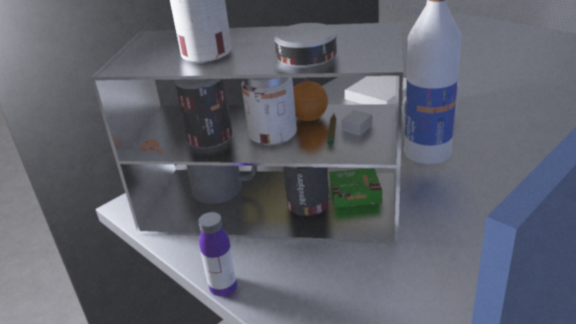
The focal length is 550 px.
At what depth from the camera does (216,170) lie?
936 millimetres

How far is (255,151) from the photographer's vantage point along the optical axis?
0.837m

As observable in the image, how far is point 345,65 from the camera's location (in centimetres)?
73.1

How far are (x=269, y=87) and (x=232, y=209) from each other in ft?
0.843

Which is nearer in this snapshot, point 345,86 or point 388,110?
point 388,110

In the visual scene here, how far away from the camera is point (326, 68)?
0.728 m

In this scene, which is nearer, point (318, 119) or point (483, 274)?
point (483, 274)

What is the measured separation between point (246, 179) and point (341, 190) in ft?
0.574

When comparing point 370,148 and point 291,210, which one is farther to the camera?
point 291,210

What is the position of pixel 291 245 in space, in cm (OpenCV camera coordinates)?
(0.5, 13.2, 87.0)

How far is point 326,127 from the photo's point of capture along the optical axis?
0.881m

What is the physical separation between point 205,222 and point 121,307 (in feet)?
3.019

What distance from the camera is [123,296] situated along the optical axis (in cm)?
151.5

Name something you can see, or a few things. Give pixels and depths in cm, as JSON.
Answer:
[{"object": "jar", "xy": [269, 109], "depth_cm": 80.9}, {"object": "can", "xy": [305, 45], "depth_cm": 71.6}, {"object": "block", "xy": [357, 123], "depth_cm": 84.6}, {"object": "box", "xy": [355, 187], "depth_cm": 93.0}]

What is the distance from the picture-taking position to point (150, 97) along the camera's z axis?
3.145 ft

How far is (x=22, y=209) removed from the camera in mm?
2520

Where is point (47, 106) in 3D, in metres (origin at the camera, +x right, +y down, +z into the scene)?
(-0.519, -0.119, 1.178)

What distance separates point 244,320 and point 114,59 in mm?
427
